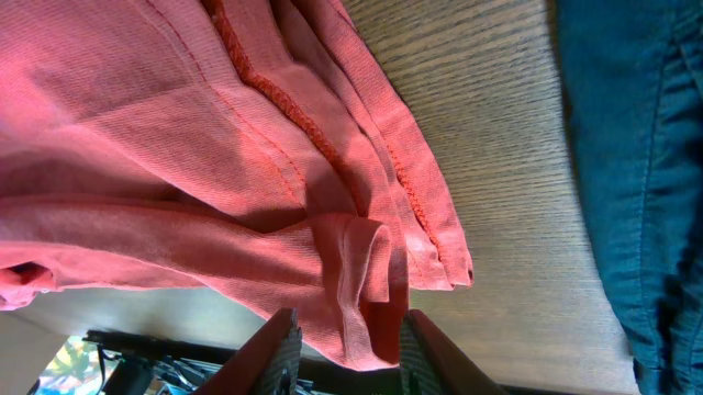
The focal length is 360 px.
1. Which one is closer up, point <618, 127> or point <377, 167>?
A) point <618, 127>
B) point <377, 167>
A) point <618, 127>
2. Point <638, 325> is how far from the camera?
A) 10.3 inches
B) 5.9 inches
B) 5.9 inches
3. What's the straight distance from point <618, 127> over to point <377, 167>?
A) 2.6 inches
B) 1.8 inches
A) 2.6 inches
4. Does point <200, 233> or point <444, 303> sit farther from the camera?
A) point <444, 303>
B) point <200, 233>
A) point <444, 303>
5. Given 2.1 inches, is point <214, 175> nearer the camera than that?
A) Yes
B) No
B) No
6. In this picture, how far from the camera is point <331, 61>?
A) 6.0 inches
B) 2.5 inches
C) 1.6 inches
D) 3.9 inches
D) 3.9 inches
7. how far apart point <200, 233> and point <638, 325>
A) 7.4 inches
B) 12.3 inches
A) 7.4 inches
